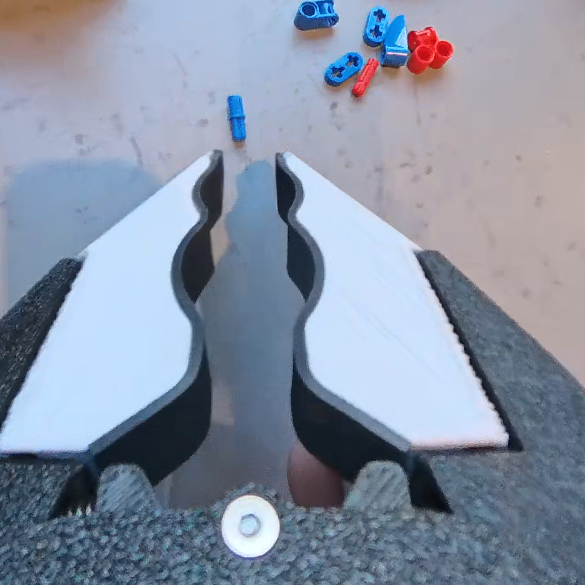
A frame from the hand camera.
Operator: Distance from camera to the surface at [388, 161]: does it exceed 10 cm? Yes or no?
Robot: yes
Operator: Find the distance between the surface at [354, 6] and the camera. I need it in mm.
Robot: about 177 mm
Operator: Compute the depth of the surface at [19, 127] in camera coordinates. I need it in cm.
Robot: about 15.1 cm
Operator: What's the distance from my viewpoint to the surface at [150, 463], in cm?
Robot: about 7.3 cm
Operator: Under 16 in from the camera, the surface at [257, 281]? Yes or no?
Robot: yes
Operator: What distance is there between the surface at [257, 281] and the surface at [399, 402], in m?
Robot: about 0.095 m
